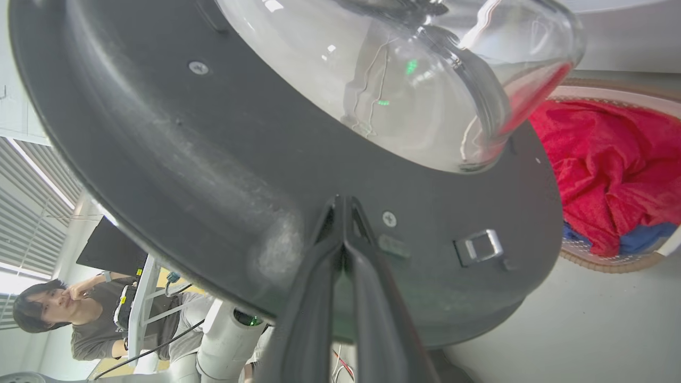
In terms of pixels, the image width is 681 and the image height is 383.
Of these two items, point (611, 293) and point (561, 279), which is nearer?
point (611, 293)

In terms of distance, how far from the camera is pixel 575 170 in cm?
40.0

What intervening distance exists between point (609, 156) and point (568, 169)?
0.060m

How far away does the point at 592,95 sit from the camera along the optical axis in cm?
38.0

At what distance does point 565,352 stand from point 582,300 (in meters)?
0.100

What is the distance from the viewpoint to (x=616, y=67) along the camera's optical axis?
385mm

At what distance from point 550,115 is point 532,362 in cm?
46.6

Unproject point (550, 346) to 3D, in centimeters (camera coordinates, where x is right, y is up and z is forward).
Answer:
(39.8, -29.8, 46.7)

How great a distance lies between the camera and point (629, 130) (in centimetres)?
35.0

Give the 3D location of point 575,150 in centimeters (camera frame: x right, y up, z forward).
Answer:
(38.8, 6.1, 41.4)

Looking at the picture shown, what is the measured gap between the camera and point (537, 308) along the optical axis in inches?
19.72

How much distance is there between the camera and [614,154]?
0.352 m

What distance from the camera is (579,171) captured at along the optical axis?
394 mm

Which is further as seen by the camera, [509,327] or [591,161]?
[509,327]

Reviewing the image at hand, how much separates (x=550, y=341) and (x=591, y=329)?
0.250 feet

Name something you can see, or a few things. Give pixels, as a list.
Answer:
- seated person (64, 314)

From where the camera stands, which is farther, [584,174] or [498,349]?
[498,349]

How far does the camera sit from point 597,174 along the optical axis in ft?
1.221
